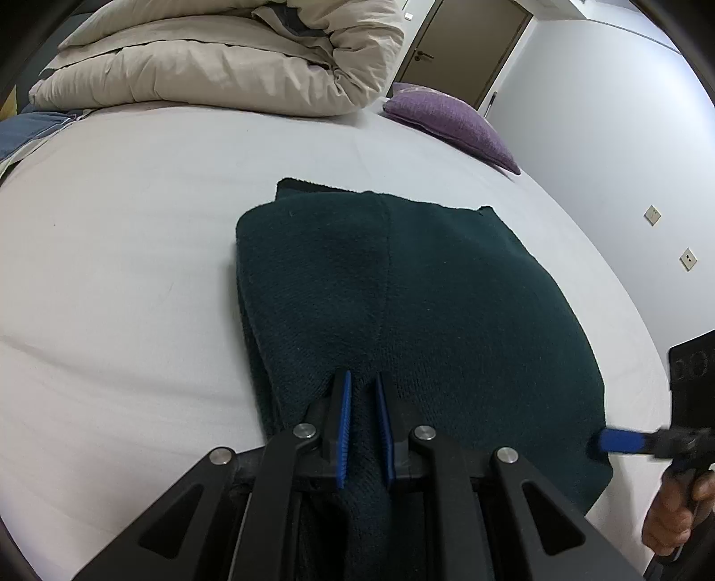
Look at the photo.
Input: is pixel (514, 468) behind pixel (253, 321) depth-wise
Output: no
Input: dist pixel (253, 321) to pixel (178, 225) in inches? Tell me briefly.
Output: Straight-line distance, pixel (253, 321) to pixel (178, 225): 3.8 inches.
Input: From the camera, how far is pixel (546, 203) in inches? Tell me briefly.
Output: The distance from the camera to pixel (546, 203) is 25.1 inches.
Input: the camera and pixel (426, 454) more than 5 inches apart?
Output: no
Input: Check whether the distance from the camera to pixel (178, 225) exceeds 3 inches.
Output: yes
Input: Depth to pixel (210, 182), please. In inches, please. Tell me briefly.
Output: The depth of pixel (210, 182) is 7.2 inches.
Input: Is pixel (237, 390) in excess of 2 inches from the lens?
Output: yes
